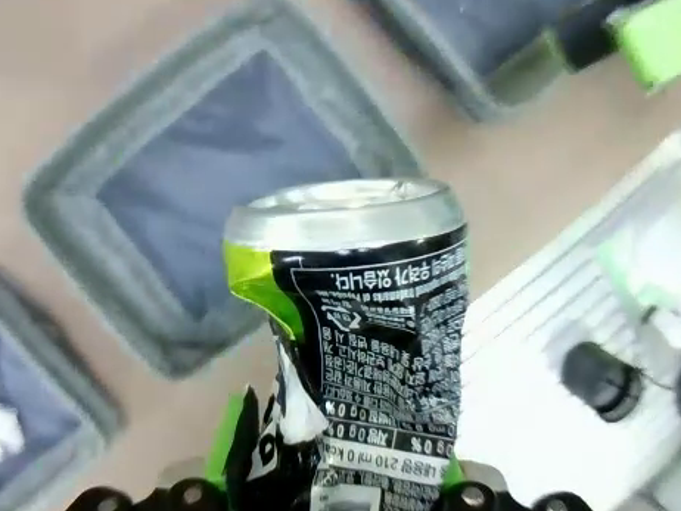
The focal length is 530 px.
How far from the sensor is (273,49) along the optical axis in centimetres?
45.2

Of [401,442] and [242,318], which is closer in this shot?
[401,442]

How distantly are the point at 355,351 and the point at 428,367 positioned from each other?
0.047 feet

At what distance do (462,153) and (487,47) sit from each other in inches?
4.21

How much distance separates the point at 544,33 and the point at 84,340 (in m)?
0.549

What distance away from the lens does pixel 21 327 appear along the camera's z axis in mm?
426

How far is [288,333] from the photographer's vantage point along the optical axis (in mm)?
100

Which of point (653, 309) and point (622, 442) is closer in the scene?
point (653, 309)

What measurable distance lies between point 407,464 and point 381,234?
1.89 inches

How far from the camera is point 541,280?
26.64 inches

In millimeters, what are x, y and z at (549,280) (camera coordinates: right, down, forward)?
(278, 30, 678)

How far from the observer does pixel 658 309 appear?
0.649 meters

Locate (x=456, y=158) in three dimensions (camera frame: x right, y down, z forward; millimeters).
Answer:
(109, -92, 492)

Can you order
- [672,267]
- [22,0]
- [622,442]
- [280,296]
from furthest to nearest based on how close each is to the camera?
[622,442] > [672,267] > [22,0] > [280,296]

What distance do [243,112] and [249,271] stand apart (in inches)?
15.52

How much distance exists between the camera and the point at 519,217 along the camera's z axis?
0.507m

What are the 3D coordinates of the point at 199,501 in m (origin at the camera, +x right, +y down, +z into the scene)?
(-0.028, 0.049, 0.096)

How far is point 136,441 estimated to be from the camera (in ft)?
1.664

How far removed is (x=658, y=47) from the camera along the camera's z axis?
0.132m

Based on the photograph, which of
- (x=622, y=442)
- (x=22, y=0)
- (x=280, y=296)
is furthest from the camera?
(x=622, y=442)

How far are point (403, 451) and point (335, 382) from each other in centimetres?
2.1

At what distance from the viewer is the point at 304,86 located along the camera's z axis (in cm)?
46.2

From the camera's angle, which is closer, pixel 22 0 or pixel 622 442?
pixel 22 0
